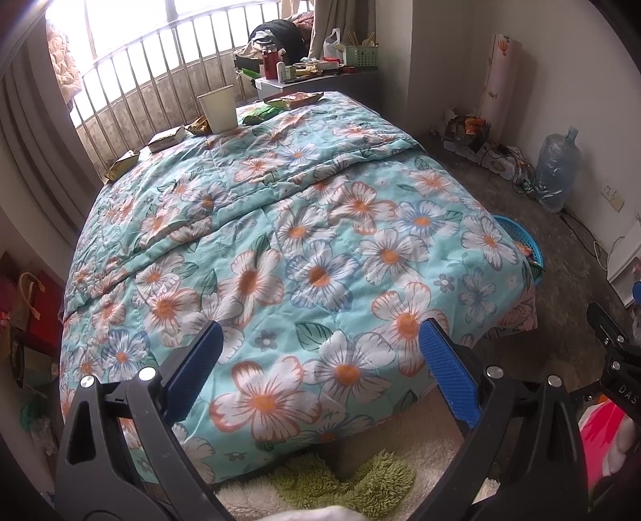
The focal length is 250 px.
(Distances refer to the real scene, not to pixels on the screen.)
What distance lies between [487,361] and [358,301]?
0.656 metres

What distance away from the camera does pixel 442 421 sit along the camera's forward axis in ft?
0.562

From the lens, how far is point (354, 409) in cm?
15.4

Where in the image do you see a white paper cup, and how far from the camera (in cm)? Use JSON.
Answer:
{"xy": [217, 108], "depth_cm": 35.7}

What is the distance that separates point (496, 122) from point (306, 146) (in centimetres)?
139.6

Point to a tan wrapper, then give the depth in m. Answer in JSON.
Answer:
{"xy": [167, 138], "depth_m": 0.385}

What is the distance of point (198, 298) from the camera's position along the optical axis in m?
0.204

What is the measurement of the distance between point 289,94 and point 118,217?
43.4cm

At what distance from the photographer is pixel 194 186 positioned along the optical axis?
0.289 meters

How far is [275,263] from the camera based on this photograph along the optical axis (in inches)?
8.71

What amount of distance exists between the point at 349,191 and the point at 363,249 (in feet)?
0.264

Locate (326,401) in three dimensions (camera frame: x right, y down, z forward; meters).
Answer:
(0.003, 0.101, 0.148)

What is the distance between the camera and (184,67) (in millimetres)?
1403

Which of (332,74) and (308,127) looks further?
(332,74)

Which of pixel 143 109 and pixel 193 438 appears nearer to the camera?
pixel 193 438

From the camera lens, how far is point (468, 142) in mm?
1017

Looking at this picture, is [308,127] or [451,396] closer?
[451,396]

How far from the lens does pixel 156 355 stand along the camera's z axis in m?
0.170

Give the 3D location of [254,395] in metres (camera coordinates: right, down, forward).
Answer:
(-0.048, 0.099, 0.149)

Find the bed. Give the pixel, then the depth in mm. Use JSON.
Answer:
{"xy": [320, 240], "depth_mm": 236}
